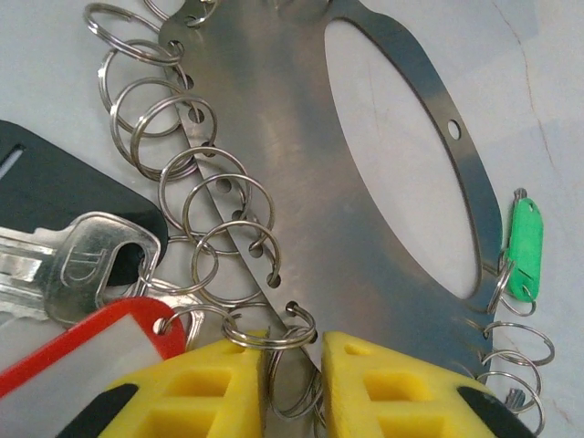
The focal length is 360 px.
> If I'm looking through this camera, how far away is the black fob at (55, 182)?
approximately 7.7 centimetres
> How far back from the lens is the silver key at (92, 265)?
approximately 7.8 centimetres
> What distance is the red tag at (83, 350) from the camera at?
approximately 6.8 centimetres
